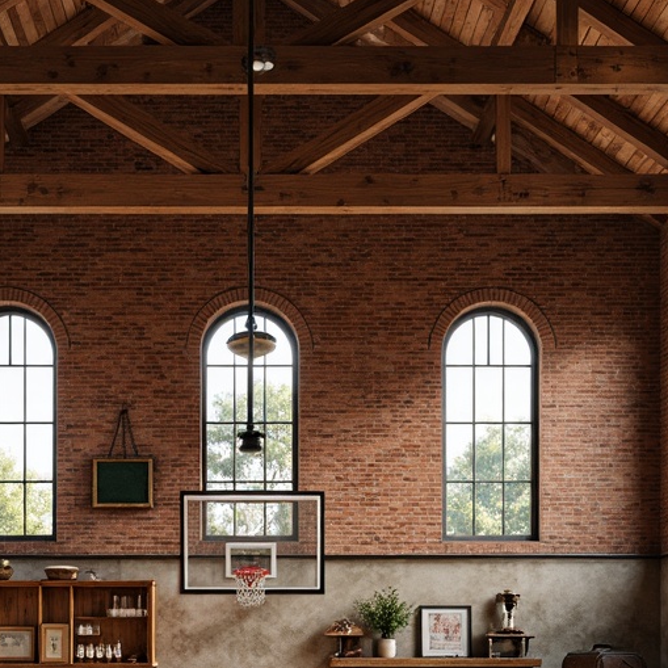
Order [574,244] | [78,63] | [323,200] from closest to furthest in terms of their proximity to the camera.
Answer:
[78,63] < [323,200] < [574,244]

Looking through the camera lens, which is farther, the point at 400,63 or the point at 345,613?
the point at 345,613

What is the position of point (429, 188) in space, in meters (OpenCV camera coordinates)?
(0.86, -1.31, 13.53)

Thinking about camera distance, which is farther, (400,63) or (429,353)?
(429,353)

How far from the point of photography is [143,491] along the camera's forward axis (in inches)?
587

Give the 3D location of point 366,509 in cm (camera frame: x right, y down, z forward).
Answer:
(33, 180, 1515)

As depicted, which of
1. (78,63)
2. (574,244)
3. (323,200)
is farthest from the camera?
(574,244)

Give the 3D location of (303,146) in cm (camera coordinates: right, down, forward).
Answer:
(-27, -165, 1313)

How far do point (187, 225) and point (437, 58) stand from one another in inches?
191

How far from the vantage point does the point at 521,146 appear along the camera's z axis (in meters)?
15.9

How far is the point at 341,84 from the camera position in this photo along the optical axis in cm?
1126

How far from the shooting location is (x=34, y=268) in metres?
15.3

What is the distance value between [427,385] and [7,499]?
451 centimetres

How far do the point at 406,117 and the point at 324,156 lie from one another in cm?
293

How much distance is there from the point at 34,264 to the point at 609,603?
22.6 feet

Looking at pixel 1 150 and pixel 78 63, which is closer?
pixel 78 63

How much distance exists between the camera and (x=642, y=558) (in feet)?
50.4

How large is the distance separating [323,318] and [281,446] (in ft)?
4.63

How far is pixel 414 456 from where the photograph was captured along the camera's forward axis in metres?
15.3

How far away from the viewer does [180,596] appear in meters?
14.9

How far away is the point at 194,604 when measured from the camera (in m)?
14.9

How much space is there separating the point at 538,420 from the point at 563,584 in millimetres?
1704

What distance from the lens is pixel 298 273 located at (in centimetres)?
1550
